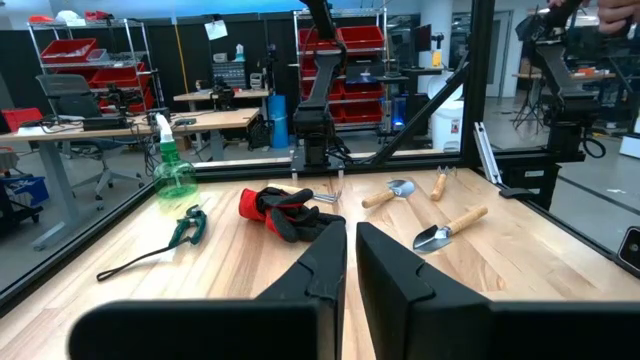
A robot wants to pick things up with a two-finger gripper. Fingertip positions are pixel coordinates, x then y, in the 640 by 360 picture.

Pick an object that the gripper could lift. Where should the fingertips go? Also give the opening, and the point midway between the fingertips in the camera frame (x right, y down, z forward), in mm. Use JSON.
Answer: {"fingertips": [[441, 222], [474, 236]], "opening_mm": 57, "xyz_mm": [202, 70, 486]}

